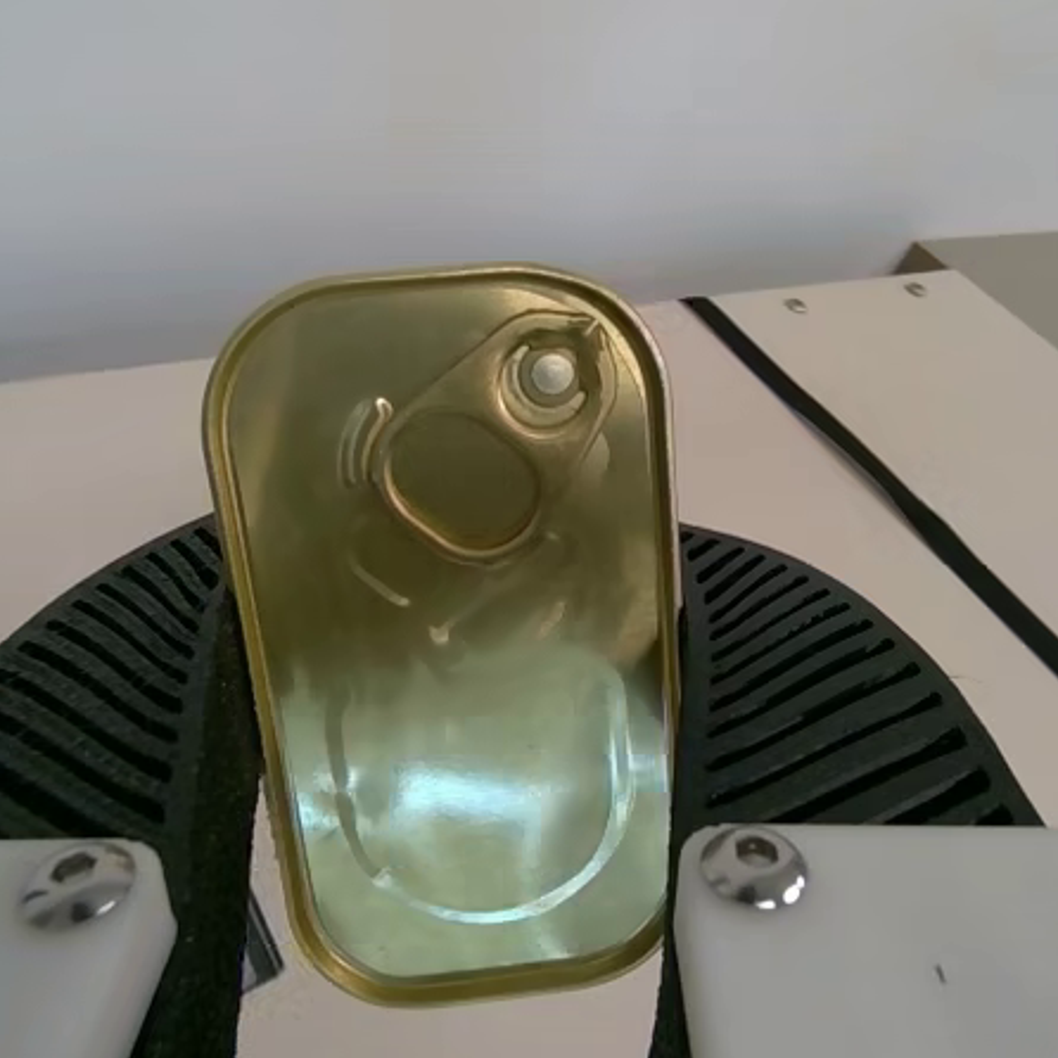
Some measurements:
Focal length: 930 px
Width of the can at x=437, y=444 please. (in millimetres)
Maybe 49 mm.

